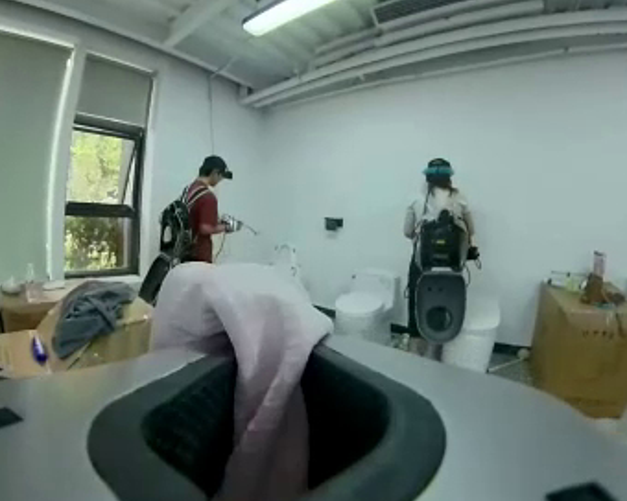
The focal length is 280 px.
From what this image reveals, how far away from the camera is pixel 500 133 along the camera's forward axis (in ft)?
6.650

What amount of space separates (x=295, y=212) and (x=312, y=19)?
81.46 inches

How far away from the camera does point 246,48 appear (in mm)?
2403

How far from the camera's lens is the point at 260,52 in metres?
2.492

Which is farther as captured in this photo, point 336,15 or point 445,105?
point 445,105

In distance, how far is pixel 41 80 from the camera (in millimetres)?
1408

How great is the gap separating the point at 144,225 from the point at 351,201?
2.091 m

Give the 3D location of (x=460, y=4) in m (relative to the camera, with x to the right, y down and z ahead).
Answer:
(1.109, -1.656, 1.415)

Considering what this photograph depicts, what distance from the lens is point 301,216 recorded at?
3226 mm

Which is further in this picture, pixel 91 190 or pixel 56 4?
pixel 91 190

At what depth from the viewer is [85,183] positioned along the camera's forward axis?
2031 millimetres

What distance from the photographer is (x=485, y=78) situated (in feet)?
6.589

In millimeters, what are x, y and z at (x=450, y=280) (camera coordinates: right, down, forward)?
(860, 207, 1720)

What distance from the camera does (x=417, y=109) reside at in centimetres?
238.8

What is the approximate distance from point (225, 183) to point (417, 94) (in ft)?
7.448

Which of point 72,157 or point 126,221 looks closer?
point 72,157

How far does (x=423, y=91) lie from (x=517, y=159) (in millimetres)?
1055
